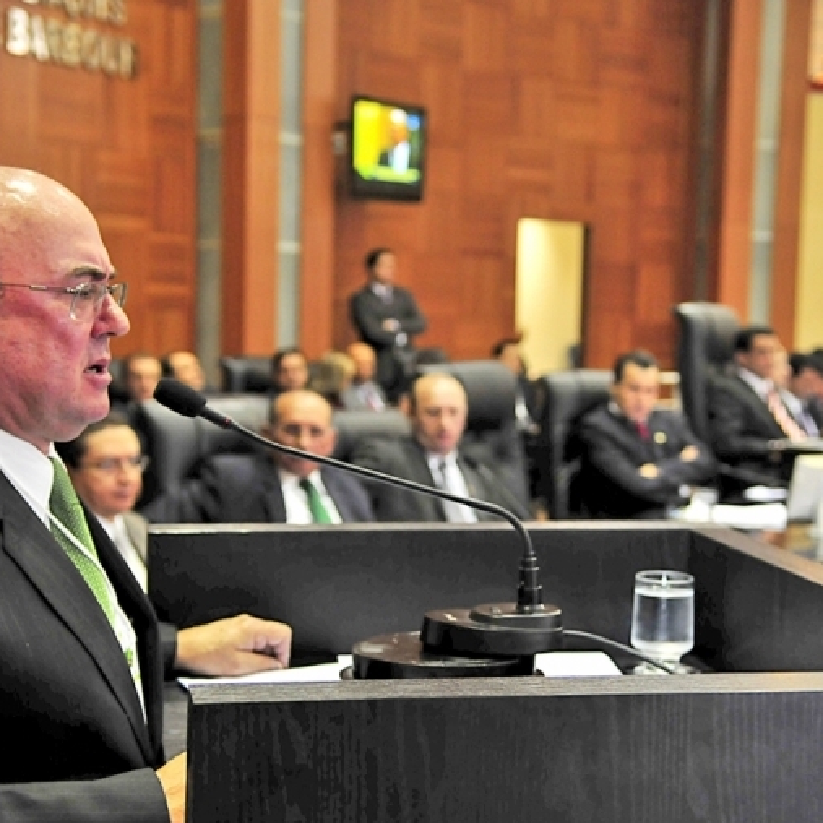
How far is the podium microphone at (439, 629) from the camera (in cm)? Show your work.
Edge pixels: (182, 382), (484, 658)
Actual size across the view ≈ 37.4 cm
Size in pixels = √((484 - 182)² + (658 - 382)²) = 409 px
Focal length ≈ 1360 px
Distance from the camera = focal length · actual size / size in pixels = 1360 · 37.4 / 409 = 124.4 cm
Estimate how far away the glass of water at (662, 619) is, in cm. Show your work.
Edge pixels: (675, 570), (669, 668)
Actual size across the view ≈ 10.7 cm
Size in pixels = √((675 - 669)² + (668 - 570)²) = 98 px
Distance from the camera = focal length · actual size / size in pixels = 1360 · 10.7 / 98 = 148.5 cm
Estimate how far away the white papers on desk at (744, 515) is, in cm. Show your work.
Edge pixels: (710, 517), (788, 517)
Actual size across the view ≈ 23.4 cm
Size in pixels = 788 - 710 = 78 px
Distance from the camera = focal length · actual size / size in pixels = 1360 · 23.4 / 78 = 408.0 cm
